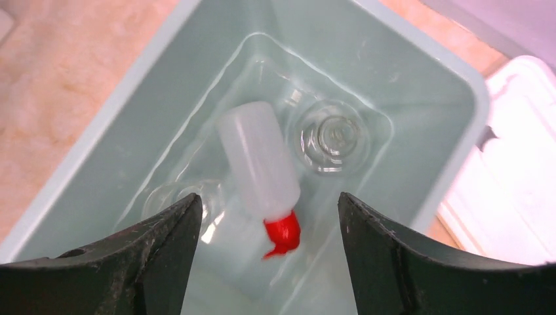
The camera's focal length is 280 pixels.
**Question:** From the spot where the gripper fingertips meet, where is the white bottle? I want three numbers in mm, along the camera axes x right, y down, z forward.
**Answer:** (-16, -27, 125)

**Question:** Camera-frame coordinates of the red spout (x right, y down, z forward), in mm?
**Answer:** (5, 68, 278)

